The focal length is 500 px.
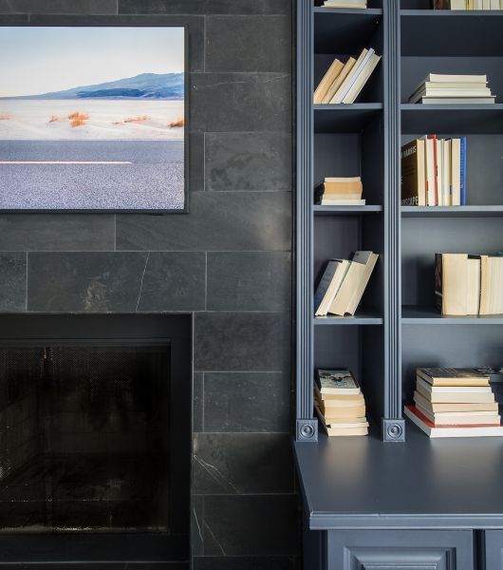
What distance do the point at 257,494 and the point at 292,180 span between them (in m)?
1.14

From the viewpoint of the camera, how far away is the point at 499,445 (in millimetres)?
1644

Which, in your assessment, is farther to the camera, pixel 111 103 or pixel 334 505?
pixel 111 103

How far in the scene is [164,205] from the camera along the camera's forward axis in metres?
1.78

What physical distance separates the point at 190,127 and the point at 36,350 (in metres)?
1.04

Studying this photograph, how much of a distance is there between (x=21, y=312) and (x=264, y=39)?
4.28 feet

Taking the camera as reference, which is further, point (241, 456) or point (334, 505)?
point (241, 456)

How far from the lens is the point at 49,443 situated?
2.03 meters

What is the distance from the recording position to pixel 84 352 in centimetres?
197

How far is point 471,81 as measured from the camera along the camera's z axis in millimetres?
1734

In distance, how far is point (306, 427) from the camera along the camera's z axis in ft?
5.56

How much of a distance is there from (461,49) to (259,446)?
1683 millimetres

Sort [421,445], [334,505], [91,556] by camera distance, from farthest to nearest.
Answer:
[91,556], [421,445], [334,505]

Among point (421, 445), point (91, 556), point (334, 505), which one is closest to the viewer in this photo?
point (334, 505)

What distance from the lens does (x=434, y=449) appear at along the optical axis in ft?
5.28

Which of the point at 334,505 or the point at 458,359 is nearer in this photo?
the point at 334,505

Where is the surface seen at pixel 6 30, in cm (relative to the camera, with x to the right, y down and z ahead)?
(-87, -90, 178)

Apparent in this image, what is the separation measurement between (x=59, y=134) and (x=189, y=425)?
1180 millimetres

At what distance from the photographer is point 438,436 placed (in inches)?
67.1

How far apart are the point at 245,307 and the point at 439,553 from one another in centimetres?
95

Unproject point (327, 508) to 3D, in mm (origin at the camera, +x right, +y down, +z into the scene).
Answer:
(192, 561, 1255)

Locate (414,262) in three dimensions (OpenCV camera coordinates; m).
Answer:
(0.65, -0.09, 1.99)

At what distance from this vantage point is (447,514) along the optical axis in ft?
4.03
